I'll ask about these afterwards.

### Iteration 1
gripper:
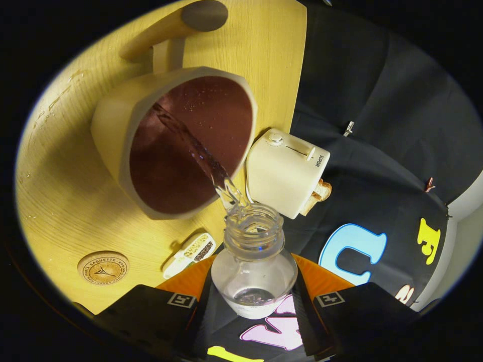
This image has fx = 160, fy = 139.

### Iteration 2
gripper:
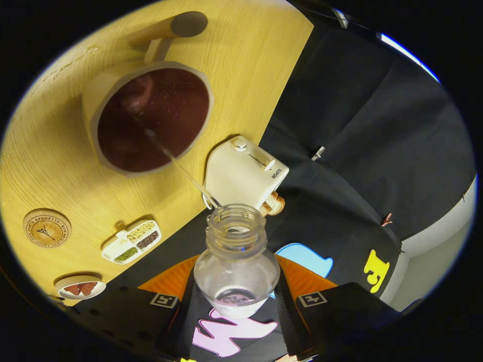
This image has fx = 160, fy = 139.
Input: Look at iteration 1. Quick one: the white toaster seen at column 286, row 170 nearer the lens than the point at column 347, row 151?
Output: Yes
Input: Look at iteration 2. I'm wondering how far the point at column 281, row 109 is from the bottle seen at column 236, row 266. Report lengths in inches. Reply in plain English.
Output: The distance from the bottle seen at column 236, row 266 to the point at column 281, row 109 is 42.6 in.
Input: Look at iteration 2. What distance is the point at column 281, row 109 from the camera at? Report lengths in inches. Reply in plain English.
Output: The point at column 281, row 109 lies at roughly 37.5 in from the camera.
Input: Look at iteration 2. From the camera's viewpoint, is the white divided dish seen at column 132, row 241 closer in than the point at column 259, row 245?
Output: No
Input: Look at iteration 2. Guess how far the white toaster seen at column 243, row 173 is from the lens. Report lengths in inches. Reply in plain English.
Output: The camera sees the white toaster seen at column 243, row 173 at a depth of 12.8 in.
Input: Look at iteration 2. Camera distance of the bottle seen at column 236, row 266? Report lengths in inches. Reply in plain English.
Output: The distance from the camera to the bottle seen at column 236, row 266 is 3.6 in.
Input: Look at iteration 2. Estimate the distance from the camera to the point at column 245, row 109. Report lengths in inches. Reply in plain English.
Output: The z-distance from the camera to the point at column 245, row 109 is 13.7 in.
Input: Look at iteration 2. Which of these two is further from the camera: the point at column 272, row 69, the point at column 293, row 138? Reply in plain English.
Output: Of the two, the point at column 272, row 69 and the point at column 293, row 138, the farther is the point at column 293, row 138.
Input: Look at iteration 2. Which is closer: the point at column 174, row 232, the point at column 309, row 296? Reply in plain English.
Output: Between the point at column 174, row 232 and the point at column 309, row 296, the one closer to the camera is the point at column 309, row 296.
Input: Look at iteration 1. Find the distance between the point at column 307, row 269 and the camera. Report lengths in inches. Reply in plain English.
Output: Judging by eye, the point at column 307, row 269 is 3.8 in from the camera.
